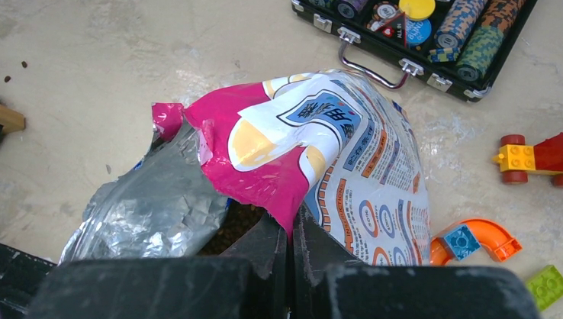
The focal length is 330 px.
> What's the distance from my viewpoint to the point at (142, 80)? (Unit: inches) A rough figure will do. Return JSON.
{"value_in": 20}
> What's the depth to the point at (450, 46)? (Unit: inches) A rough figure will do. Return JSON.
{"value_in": 18}
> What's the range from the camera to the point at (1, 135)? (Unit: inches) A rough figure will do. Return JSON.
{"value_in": 20}
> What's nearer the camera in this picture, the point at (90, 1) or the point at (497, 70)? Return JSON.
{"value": "point at (497, 70)"}
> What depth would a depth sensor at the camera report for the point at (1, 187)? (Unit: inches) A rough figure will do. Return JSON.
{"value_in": 19}
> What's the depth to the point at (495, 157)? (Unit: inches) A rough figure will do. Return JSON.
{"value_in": 16}
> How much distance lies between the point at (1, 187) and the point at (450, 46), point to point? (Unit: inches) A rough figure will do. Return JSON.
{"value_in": 26}
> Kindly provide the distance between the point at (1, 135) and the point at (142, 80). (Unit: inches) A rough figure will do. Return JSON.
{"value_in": 9}
